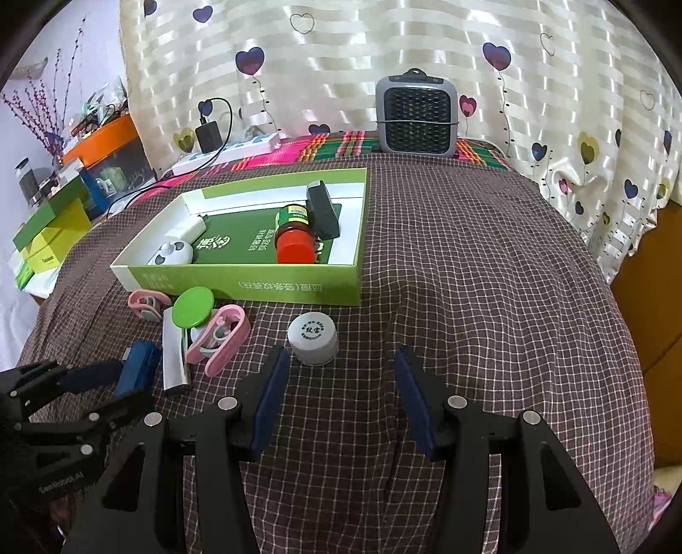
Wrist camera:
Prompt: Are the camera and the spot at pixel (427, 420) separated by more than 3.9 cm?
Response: yes

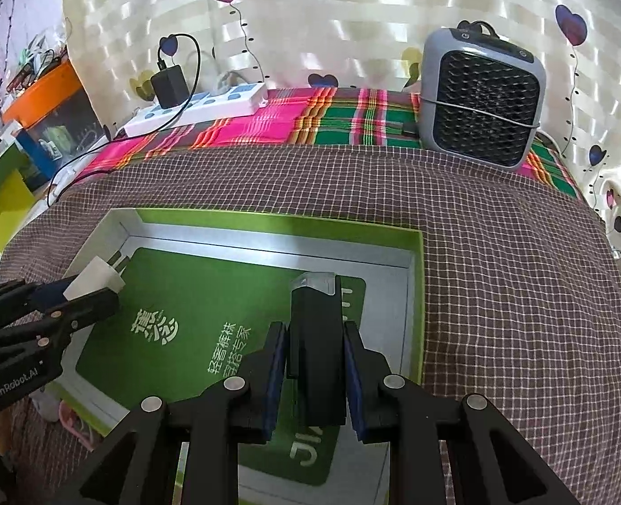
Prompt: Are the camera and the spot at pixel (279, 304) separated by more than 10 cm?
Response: yes

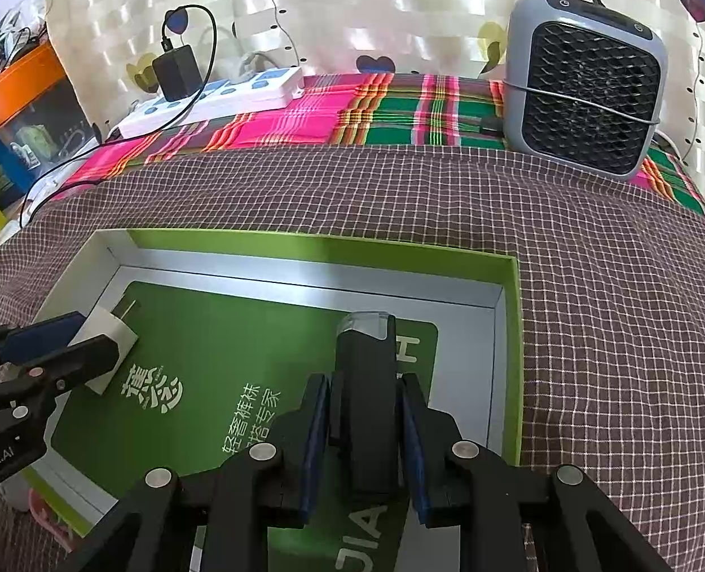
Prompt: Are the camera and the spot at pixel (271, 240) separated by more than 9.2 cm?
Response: yes

